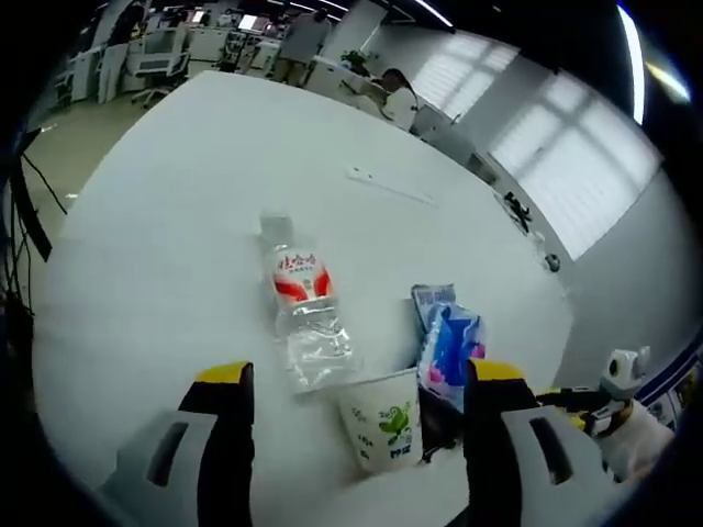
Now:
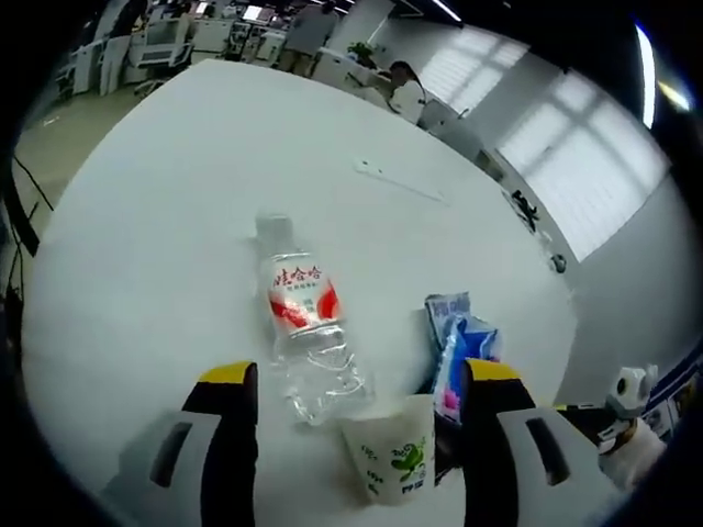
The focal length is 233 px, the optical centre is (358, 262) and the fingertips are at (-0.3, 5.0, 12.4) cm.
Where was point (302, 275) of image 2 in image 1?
[301, 261]
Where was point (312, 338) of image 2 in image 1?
[309, 313]
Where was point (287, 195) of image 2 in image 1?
[286, 199]
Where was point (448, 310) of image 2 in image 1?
[433, 299]
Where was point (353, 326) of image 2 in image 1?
[343, 305]
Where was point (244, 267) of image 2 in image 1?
[248, 259]
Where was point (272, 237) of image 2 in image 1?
[275, 232]
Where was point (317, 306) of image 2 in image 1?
[314, 285]
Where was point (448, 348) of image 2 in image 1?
[433, 332]
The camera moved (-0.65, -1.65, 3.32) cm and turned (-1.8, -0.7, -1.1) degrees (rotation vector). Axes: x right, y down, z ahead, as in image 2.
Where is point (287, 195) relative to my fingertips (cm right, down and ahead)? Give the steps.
Match in image 1: (286, 199)
Lens distortion: small
Without the rotation = (286, 199) rotated by (1.8, 0.7, 1.1) degrees = (290, 190)
Parallax in y = 190 - 195 = -5 px, too small to triangulate
Depth by eye ≈ 27.2 cm
Right of the camera ≈ -8.9 cm
Down from the camera ≈ -8.2 cm
From the fingertips = (right, down, depth) - fingertips = (-8.9, -8.2, 27.2) - (-0.3, 5.0, 12.4) = (-8.6, -13.2, 14.8) cm
Between the fingers? no
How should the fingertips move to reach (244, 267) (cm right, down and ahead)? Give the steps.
Match in image 1: (248, 259)
Lens distortion: small
Without the rotation = (248, 259) rotated by (1.8, 0.7, 1.1) degrees = (251, 250)
Parallax in y = 250 - 267 = -17 px
Pixels from centre = 250 - 262 = -12 px
Depth = (focal length * move down - pixels from centre * move ahead) / parallax = (233 * (-1.65) - (-12) * 3.32) / (-17) = (-384.45 - (-39.84)) / (-17) = -344.61 / (-17) = 20.3 cm
Right of the camera ≈ -11.0 cm
Down from the camera ≈ 0.5 cm
From the fingertips = (right, down, depth) - fingertips = (-11.0, 0.5, 20.3) - (-0.3, 5.0, 12.4) = (-10.7, -4.5, 7.9) cm
Between the fingers? no
